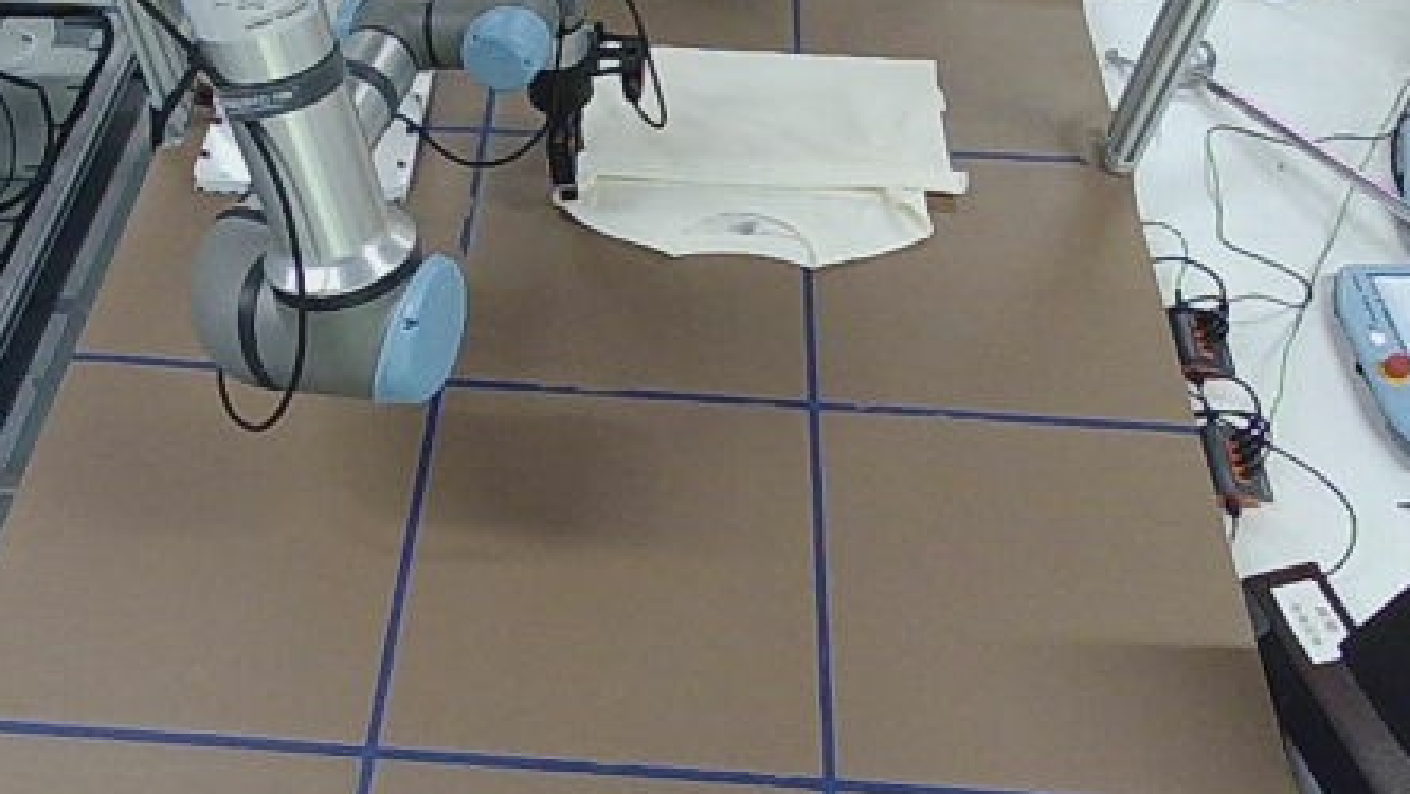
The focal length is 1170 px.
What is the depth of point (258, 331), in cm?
88.9
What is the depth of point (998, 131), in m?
1.49
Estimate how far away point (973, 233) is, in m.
1.39
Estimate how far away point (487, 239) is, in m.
1.37
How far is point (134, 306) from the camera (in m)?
1.31
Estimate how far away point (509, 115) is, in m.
1.50
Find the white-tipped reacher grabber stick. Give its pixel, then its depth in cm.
(1297, 138), 159.0 cm
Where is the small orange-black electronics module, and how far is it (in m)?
(1198, 335), 1.384 m
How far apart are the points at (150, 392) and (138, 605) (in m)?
0.25
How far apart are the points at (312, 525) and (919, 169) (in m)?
0.84
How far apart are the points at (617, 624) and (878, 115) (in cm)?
79.0
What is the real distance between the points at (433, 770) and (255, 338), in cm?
40.2
